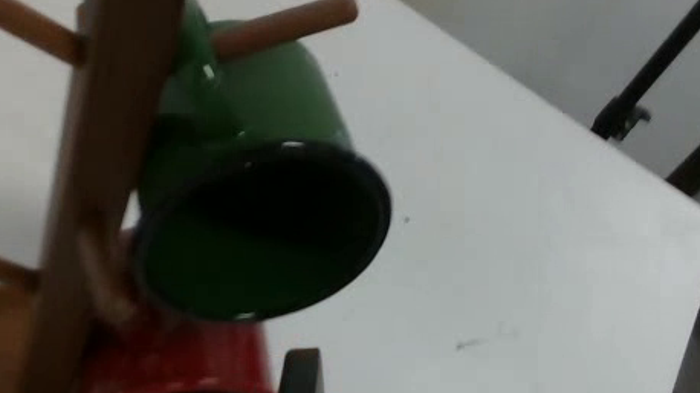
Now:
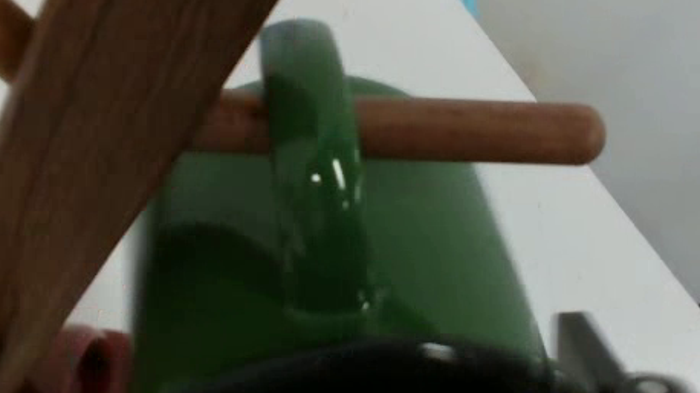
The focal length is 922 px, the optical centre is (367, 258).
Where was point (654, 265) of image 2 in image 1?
[530, 101]
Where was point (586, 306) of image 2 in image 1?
[484, 148]
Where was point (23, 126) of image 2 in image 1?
[92, 85]
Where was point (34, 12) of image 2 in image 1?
[2, 59]
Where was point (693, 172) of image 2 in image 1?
[567, 22]
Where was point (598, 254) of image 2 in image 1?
[483, 107]
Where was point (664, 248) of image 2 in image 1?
[566, 95]
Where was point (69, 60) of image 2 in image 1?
[106, 46]
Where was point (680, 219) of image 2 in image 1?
[571, 66]
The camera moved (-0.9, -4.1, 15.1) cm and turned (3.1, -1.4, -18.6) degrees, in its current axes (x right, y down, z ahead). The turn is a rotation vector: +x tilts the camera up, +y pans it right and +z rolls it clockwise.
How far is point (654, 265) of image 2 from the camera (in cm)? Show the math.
Match in image 1: (530, 101)
Lens distortion: small
Without the rotation = (530, 101) rotated by (-3.1, 1.4, 18.6) degrees = (586, 214)
Parallax in x = 586 - 654 = -68 px
Pixels from centre = 586 - 367 = 219 px
Depth = (focal length * move right - pixels from centre * move ahead) / parallax = (922 * (-0.9) - 219 * 15.1) / (-68) = (-829.8 - 3306.9) / (-68) = -4136.7 / (-68) = 60.8 cm
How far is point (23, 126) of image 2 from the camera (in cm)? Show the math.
Match in image 1: (92, 85)
Lens distortion: small
Without the rotation = (92, 85) rotated by (-3.1, 1.4, 18.6) degrees = (179, 63)
Parallax in x = 179 - 23 = 156 px
Pixels from centre = 179 - 367 = -188 px
Depth = (focal length * move right - pixels from centre * move ahead) / parallax = (922 * (-0.9) - (-188) * 15.1) / 156 = (-829.8 - (-2838.8)) / 156 = 2009 / 156 = 12.9 cm
